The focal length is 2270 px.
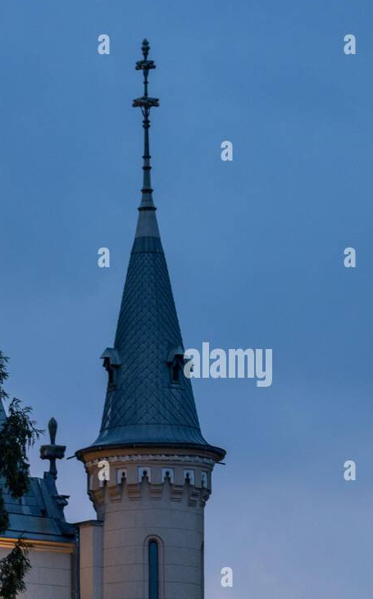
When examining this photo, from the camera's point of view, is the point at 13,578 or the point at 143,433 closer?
the point at 13,578

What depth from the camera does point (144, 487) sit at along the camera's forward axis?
2023 inches

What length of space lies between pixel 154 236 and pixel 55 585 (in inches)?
349

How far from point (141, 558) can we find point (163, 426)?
120 inches

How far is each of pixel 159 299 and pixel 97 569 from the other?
261 inches

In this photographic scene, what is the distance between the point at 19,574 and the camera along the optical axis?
3343 centimetres

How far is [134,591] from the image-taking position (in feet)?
167

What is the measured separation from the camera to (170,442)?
51.3 meters

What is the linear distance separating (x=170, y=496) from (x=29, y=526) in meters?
3.30

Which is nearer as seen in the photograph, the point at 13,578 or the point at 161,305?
the point at 13,578

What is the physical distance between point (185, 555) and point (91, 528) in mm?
2231

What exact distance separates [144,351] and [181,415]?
176cm

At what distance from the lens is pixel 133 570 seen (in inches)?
2012

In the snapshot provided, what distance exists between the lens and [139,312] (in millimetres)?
53039

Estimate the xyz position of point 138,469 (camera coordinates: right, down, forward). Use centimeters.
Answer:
(-110, 387, 5137)

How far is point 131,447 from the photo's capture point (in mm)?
51275

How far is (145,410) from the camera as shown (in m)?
52.0

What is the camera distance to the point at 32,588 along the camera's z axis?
167ft

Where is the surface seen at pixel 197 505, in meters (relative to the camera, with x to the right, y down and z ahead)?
(0.26, 4.72, 51.90)

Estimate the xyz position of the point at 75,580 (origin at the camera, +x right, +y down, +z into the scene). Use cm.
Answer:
(-255, 642, 5160)

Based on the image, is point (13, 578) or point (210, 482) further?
point (210, 482)
